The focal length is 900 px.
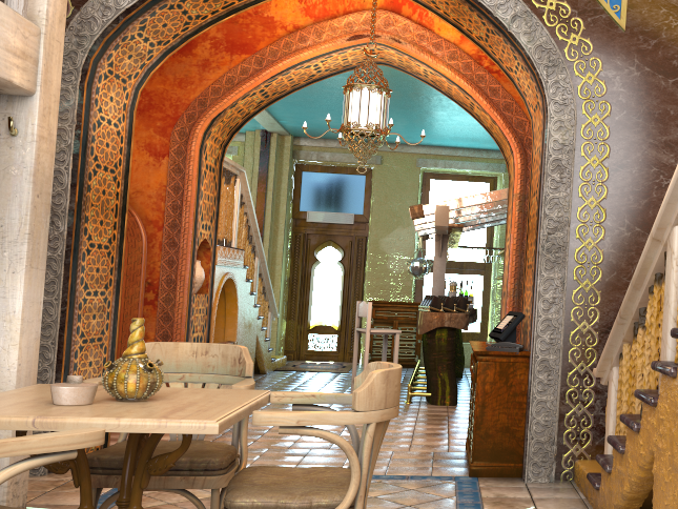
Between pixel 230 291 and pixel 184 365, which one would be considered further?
pixel 230 291

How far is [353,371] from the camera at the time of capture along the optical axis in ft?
41.9

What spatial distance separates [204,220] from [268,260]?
22.5ft

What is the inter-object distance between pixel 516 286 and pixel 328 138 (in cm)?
887

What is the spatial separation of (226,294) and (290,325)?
18.4ft

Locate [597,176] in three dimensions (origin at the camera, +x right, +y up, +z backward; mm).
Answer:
(2089, 657, -7186)

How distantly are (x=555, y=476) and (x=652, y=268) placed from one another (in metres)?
2.76

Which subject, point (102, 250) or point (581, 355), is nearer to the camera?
point (581, 355)

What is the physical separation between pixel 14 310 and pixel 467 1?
4153 mm

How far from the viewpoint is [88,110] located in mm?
7782

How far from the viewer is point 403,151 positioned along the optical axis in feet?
60.1

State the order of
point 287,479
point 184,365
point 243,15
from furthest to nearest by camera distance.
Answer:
point 243,15, point 184,365, point 287,479

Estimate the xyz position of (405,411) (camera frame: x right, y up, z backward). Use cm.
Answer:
(85, -195, -1126)

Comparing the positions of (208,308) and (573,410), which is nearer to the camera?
(573,410)

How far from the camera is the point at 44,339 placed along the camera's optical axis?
752 cm

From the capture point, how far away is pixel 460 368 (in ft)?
52.0

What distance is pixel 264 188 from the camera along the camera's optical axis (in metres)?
18.1

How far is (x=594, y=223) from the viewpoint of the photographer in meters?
7.17

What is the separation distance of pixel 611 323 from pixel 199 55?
6.01 metres

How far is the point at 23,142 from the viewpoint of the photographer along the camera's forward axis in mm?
5472

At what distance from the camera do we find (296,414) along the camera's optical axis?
365cm

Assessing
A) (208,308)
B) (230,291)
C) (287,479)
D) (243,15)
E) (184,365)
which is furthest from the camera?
(230,291)

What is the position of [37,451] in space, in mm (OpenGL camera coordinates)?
(-873, -602, -3048)
